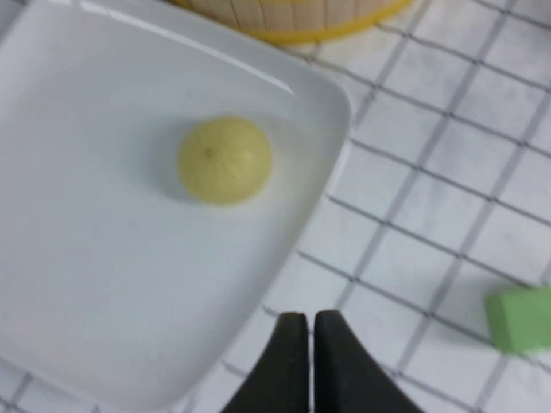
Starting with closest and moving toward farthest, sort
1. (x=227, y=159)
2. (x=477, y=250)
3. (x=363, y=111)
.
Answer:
(x=227, y=159) → (x=477, y=250) → (x=363, y=111)

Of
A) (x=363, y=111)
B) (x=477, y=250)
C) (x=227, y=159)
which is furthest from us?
(x=363, y=111)

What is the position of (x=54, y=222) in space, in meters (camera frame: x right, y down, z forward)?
(-0.138, 0.010, 0.330)

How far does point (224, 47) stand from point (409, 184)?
143 mm

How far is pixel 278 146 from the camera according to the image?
0.325 meters

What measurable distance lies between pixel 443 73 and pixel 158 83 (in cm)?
18.2

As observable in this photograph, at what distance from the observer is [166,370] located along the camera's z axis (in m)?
0.304

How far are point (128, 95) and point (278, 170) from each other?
0.109 meters

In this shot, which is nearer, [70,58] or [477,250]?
[477,250]

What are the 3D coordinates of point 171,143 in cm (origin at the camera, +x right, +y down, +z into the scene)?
(-6.6, -4.0, 33.1)

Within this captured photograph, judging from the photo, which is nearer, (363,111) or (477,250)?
(477,250)

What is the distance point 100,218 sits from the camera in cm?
32.8

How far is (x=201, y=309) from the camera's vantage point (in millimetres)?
310

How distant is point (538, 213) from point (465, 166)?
0.050 m

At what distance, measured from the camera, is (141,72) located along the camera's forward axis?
34.1 centimetres

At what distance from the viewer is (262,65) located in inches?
12.76

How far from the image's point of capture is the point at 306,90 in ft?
1.042

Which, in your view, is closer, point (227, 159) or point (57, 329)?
point (227, 159)

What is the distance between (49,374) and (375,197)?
21.8 cm

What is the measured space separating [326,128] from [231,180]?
7.1cm

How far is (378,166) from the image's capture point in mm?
323

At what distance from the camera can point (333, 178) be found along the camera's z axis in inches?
12.76

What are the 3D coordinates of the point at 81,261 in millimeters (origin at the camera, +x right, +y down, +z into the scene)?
(-119, 34, 323)
